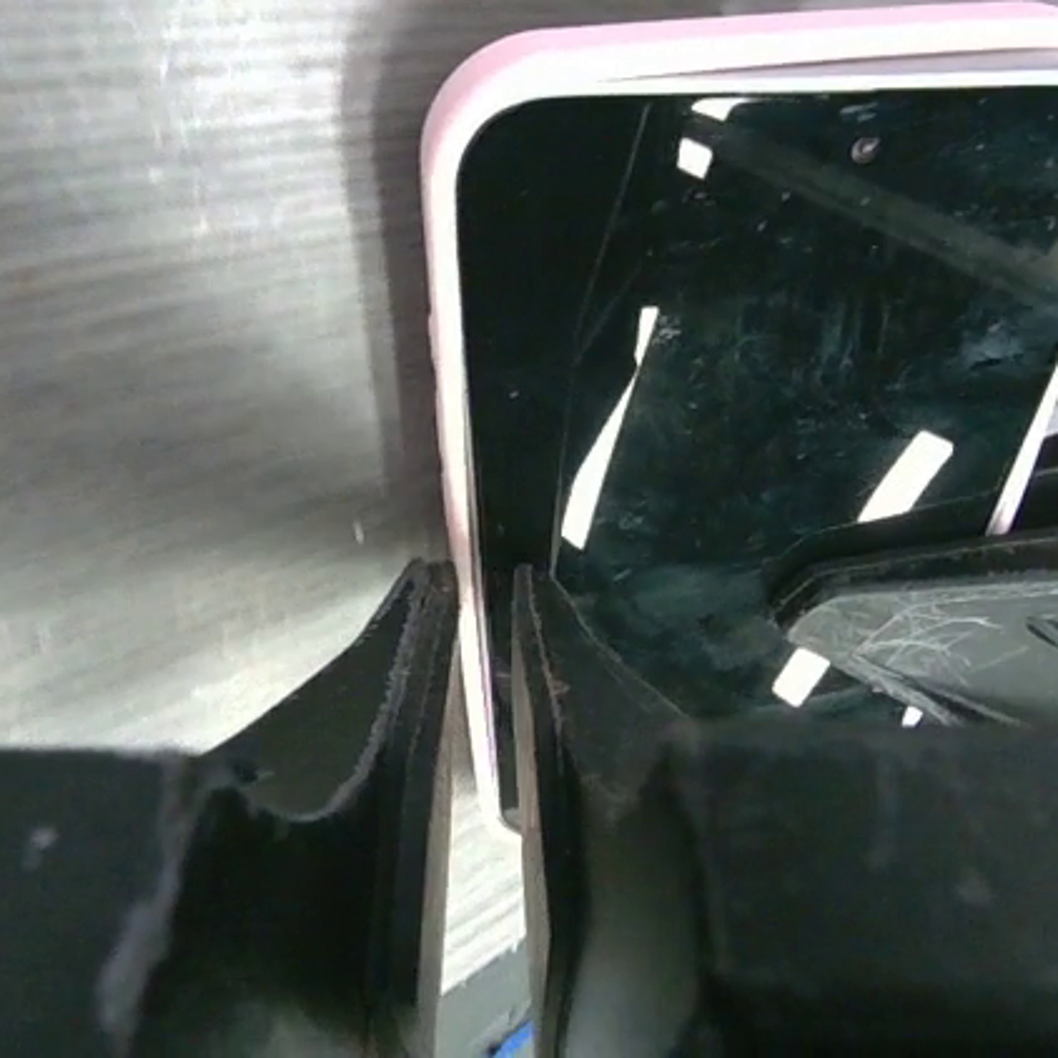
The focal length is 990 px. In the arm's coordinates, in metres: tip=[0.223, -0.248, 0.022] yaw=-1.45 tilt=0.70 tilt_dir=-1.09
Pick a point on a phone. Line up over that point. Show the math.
Phone: pixel (765, 269)
Where the gripper would land: (481, 582)
Error right in the picture: about 0.026 m
Error up in the picture: about 0.052 m
Picture right, in the arm's axes = (cos(yaw), sin(yaw)) = (cos(-1.45), sin(-1.45)) = (0.121, -0.993)
Picture up, in the arm's axes = (-sin(yaw), cos(yaw)) = (0.993, 0.121)
Move = error right * picture right + error up * picture up = 0.026 * (0.121, -0.993) + 0.052 * (0.993, 0.121) = (0.055, -0.020) m
Goal = tip + move = (0.223, -0.248) + (0.055, -0.020) = (0.278, -0.268) m
Distance to move = sqrt(0.055^2 + (-0.020)^2) = 0.059 m
Lined up before moving (within 0.02 m)? 0.059 >= 0.02, so no
